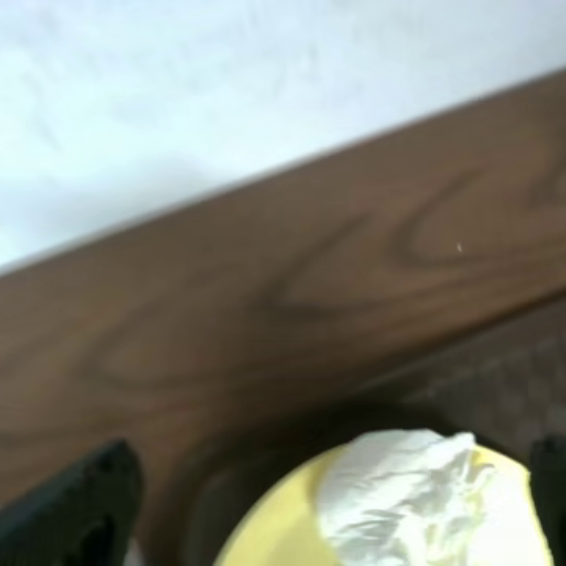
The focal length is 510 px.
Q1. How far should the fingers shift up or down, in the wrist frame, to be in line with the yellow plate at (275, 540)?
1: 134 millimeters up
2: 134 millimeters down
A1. 2

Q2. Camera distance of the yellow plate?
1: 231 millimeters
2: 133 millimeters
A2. 1

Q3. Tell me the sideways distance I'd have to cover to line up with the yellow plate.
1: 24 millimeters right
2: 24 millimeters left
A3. 2

